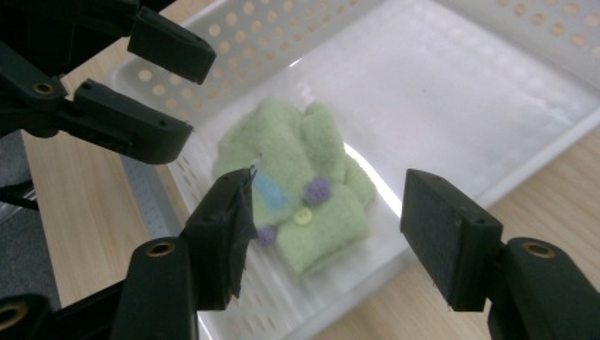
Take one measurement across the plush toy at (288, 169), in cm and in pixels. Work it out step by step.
Actual size ≈ 10.0 cm
Edges: (252, 111), (339, 250)
Apparent size = √((339 - 252)² + (250 - 111)²) = 164 px
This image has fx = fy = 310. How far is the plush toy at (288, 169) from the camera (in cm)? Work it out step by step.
Distance from the camera = focal length · actual size / apparent size = 310 · 10.0 / 164 = 18.9 cm
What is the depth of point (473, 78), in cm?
23.5
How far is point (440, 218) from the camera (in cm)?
8.0
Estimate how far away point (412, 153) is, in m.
0.222
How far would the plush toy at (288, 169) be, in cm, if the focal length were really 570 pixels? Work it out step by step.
Distance from the camera = focal length · actual size / apparent size = 570 · 10.0 / 164 = 34.8 cm
